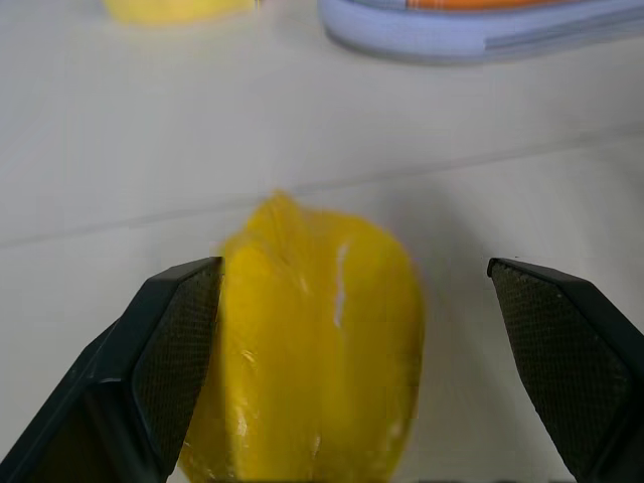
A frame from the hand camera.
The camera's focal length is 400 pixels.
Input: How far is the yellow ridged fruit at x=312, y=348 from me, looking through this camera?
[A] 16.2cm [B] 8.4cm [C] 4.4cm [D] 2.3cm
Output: B
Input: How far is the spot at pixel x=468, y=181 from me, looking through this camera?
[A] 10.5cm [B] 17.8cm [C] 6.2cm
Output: B
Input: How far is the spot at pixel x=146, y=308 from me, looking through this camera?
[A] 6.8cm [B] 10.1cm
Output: A
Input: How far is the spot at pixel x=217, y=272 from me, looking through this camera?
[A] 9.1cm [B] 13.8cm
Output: A
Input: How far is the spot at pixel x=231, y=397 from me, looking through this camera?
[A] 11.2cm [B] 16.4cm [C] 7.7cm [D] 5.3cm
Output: C
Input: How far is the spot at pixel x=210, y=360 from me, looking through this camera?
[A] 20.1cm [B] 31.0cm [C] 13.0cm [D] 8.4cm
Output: D
